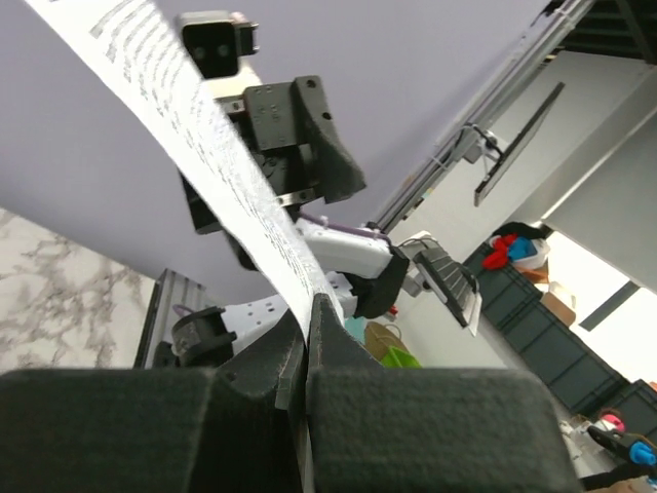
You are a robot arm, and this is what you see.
[request] Which one's further back, the surface at (55, 232) or the surface at (622, 254)? Use a full sentence.
[reply] Of the surface at (55, 232) and the surface at (622, 254), the one sitting further away is the surface at (622, 254).
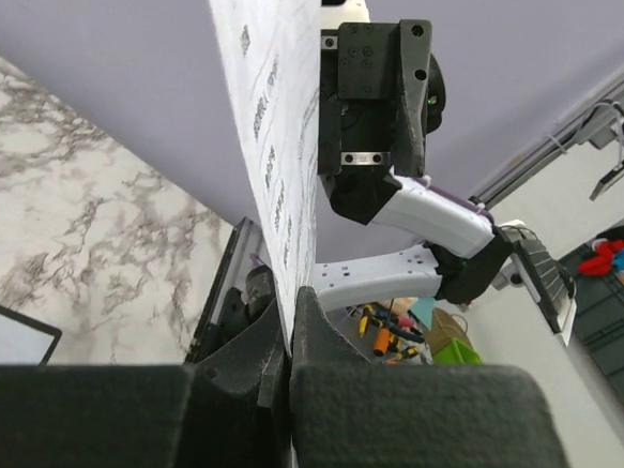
[request] Which one's further back, the surface at (90, 20) or the surface at (320, 297)? Use a full sentence.
[reply] Of the surface at (90, 20) and the surface at (320, 297), the one sitting further away is the surface at (90, 20).
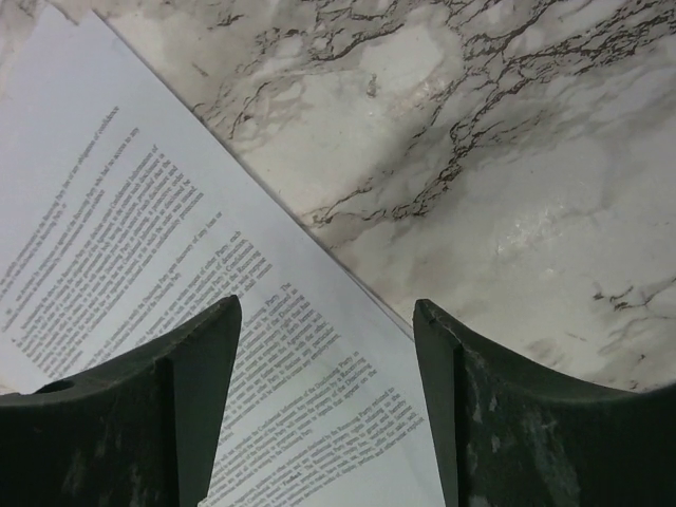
[request] Which one's further back, the surface at (592, 443) or the surface at (510, 486)? Use a full sentence.
[reply] Of the surface at (592, 443) and the surface at (510, 486), the one sitting further away is the surface at (510, 486).
